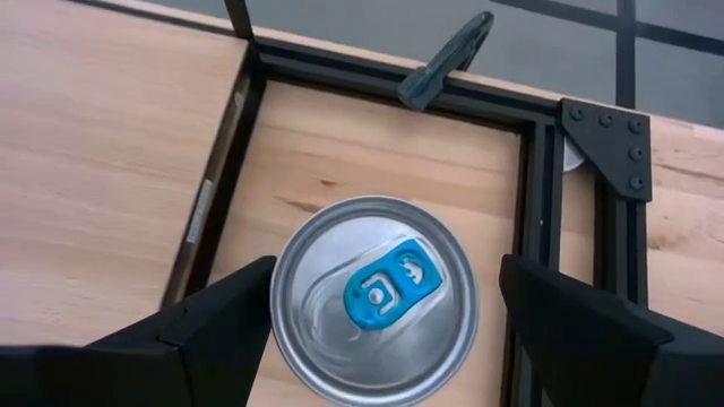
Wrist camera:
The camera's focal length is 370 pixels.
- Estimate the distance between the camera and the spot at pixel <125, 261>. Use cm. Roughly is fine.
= 18
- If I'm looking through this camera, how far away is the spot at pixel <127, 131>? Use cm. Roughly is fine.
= 20
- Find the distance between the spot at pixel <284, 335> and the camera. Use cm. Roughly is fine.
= 9
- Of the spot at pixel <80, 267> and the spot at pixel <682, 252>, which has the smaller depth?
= spot at pixel <80, 267>
